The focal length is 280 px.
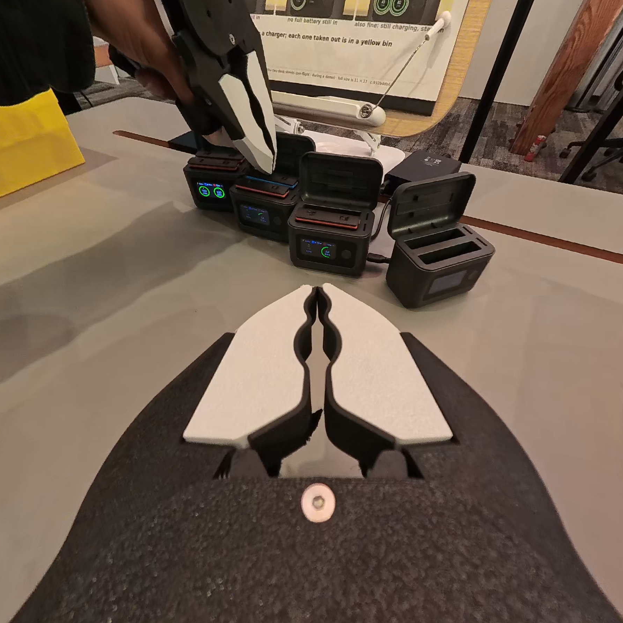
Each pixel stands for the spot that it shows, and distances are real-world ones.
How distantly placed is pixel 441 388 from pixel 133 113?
777 millimetres

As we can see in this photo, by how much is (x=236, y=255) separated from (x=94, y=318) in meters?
0.14

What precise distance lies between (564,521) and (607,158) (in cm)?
265.0

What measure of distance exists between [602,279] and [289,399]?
36.2cm

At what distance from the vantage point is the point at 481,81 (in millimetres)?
2846

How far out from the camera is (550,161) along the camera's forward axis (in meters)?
1.99

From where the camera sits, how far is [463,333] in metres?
0.23

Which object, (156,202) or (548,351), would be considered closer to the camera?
(548,351)

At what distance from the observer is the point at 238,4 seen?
0.670 ft

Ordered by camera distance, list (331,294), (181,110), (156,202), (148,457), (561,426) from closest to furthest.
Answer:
1. (148,457)
2. (331,294)
3. (561,426)
4. (181,110)
5. (156,202)

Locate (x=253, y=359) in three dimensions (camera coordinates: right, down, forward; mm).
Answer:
(-17, 14, 86)

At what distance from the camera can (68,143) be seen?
1.328 ft

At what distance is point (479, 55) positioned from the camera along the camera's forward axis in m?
2.73

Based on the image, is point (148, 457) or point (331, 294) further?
point (331, 294)

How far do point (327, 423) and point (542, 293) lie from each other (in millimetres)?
286

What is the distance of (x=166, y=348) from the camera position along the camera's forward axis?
0.23 m

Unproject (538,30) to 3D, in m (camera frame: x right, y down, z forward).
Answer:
(2.048, -2.529, 2.422)

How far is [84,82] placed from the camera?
0.20 m

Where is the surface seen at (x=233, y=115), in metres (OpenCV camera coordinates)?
(-0.062, -0.156, 0.222)

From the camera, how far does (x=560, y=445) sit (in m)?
0.18

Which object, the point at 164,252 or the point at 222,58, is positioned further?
the point at 164,252

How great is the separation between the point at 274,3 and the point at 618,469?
48.2cm

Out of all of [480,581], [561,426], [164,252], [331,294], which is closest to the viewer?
[480,581]
